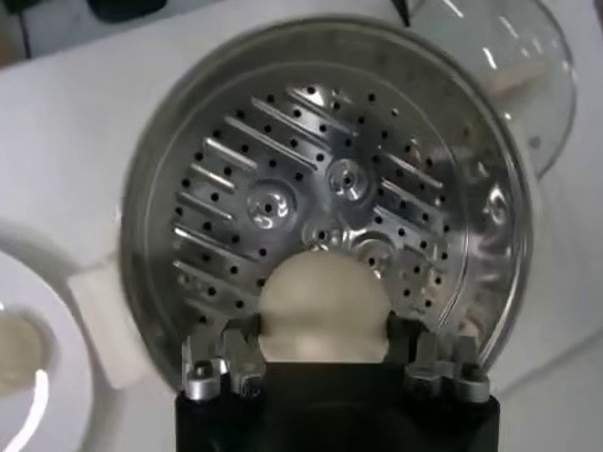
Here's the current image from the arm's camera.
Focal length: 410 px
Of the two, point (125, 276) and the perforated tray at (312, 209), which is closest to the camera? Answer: Point (125, 276) is closest.
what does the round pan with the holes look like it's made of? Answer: It looks like shiny metal, probably stainless steel.
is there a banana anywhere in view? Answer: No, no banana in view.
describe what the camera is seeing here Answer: A gripper holds a pale, rounded, dough-like item over a round metal steamer with holes, with a white plate at left and a clear glass lid at upper right on a white surface.
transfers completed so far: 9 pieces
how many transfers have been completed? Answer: 9 pieces
